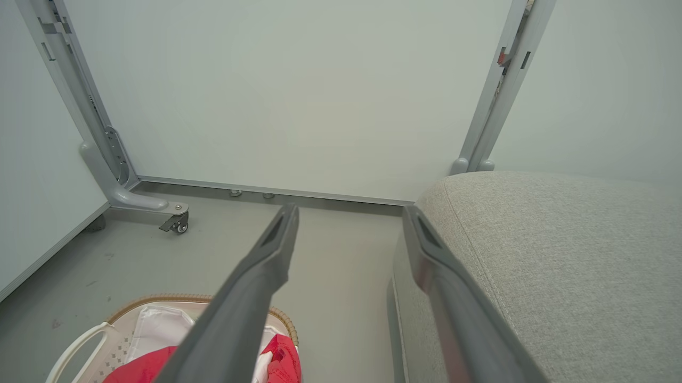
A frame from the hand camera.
How far do you reckon the spot at column 110, row 128 is from the white side handle @ column 74, row 345?
a. 38.3 inches
b. 22.9 inches
c. 13.7 inches
Answer: b.
Compared with the spot at column 130, row 364, is the spot at column 225, row 165 farther from the camera?
a. Yes
b. No
Answer: a.
If I'm looking through this camera, how far away is the white side handle @ column 74, row 345?
a. 12.8 inches
b. 6.5 inches
Answer: a.
Tell me the distance between the camera and the spot at column 382, row 219.
a. 63.4 inches
b. 32.0 inches
Answer: b.
Which one is more in the foreground, the spot at column 586, row 197 or the spot at column 347, row 136?
a. the spot at column 586, row 197
b. the spot at column 347, row 136
Answer: a.
how far away is the spot at column 449, row 142 from the camera in this shot
a. 114.7 inches
b. 25.9 inches
c. 42.5 inches
d. 69.9 inches
Answer: b.
How far off is the spot at column 110, row 128 from whoever took this picture?
a. 26.9 inches
b. 51.3 inches
Answer: a.
